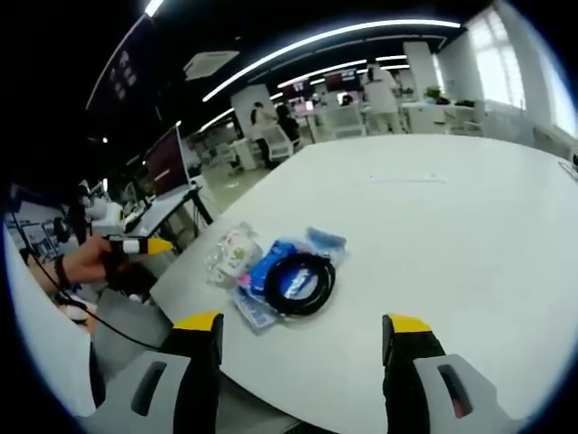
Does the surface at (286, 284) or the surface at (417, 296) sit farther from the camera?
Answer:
surface at (286, 284)
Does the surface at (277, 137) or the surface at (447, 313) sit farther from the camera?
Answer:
surface at (277, 137)
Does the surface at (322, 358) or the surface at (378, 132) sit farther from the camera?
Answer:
surface at (378, 132)
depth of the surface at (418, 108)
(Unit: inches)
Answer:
83.6
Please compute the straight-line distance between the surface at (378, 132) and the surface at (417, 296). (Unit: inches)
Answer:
113.4
